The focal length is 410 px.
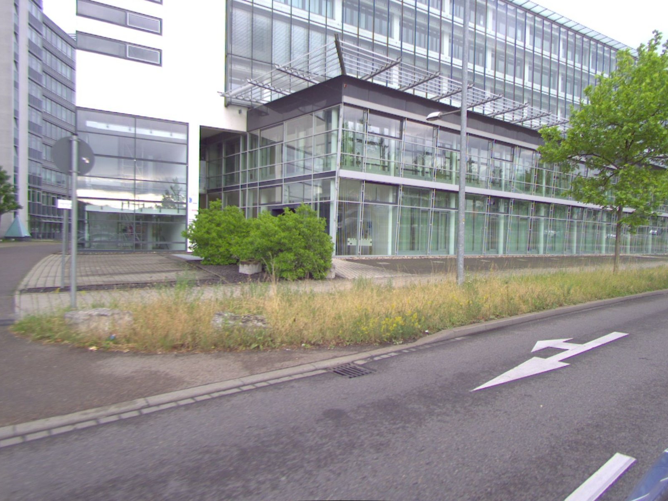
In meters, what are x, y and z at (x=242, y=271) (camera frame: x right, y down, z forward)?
(-3.11, 0.69, 14.22)

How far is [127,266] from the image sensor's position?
15.6 m

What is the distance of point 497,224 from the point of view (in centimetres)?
2972

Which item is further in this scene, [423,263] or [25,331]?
[423,263]

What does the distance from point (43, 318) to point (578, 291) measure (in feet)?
41.1

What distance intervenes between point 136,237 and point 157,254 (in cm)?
321

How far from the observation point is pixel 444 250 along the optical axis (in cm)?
2658

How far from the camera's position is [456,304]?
8441 millimetres

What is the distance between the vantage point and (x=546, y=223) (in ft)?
105

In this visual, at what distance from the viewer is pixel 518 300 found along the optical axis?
9.29m

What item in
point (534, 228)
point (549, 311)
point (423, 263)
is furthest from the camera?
point (534, 228)

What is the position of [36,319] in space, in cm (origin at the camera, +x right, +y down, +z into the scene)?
(-444, 99, 632)

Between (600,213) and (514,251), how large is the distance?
11642mm

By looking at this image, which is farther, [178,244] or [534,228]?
[534,228]

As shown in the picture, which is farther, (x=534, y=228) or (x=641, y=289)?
(x=534, y=228)

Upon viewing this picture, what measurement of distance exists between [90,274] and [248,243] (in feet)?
16.8

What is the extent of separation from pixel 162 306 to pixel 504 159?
1047 inches

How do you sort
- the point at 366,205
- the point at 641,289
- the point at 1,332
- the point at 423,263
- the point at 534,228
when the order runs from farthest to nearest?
the point at 534,228 → the point at 366,205 → the point at 423,263 → the point at 641,289 → the point at 1,332

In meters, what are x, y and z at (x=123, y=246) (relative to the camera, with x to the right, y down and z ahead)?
(-11.93, -0.22, 23.86)

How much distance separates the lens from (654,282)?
14545mm

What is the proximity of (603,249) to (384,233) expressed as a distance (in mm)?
26057

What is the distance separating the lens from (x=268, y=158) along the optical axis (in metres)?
30.1

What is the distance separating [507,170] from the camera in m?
29.4
